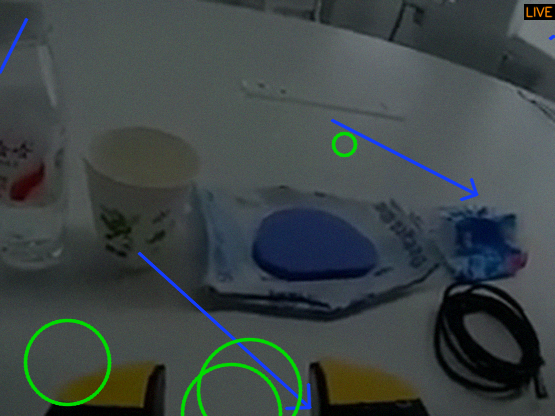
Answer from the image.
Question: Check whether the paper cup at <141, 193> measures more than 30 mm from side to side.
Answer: Yes.

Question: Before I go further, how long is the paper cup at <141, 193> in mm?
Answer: 91

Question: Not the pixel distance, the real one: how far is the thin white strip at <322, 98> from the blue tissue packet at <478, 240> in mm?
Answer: 341

